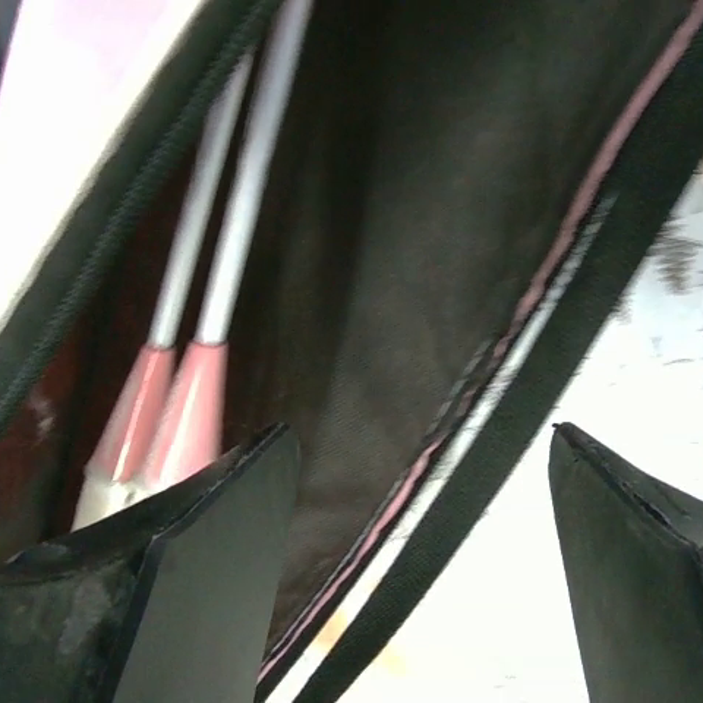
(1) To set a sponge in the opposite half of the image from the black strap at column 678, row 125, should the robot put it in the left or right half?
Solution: Left.
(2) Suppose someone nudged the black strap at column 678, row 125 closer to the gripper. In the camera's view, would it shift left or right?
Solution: Left.
